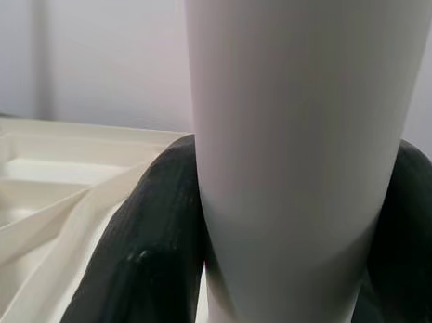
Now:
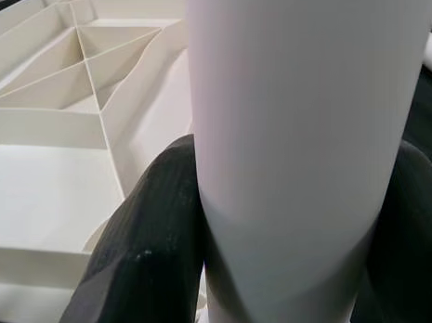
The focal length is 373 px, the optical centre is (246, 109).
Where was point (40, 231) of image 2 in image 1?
out of view
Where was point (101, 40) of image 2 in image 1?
[16, 198]
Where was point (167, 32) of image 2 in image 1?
[98, 193]
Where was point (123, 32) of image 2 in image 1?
[45, 190]
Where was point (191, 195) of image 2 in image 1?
on the gripper
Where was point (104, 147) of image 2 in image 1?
out of view
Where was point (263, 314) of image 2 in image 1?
moved
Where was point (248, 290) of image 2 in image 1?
moved
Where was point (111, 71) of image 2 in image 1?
[20, 245]
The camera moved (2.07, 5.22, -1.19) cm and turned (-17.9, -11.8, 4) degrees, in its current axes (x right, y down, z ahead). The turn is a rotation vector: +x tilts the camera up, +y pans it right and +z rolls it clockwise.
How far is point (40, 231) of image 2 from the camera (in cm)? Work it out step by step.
Same point in image 1: out of view, so can't triangulate
Estimated depth ≈ 21.7 cm
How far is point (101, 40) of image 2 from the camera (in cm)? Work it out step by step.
Same point in image 1: (16, 198)
Lens distortion: small
With the camera's turn undone = (16, 198) rotated by (17.9, 11.8, -4) degrees = (118, 88)
Parallax in y = 88 − 40 = 48 px
Pixels from centre = 88 − 109 = -21 px
Depth = (focal length × move down − pixels from centre × move ahead) / parallax = (373 × 5.22 − (-21) × (-1.19)) / 48 = (1947.06 − 24.99) / 48 = 1922.07 / 48 = 40.0 cm
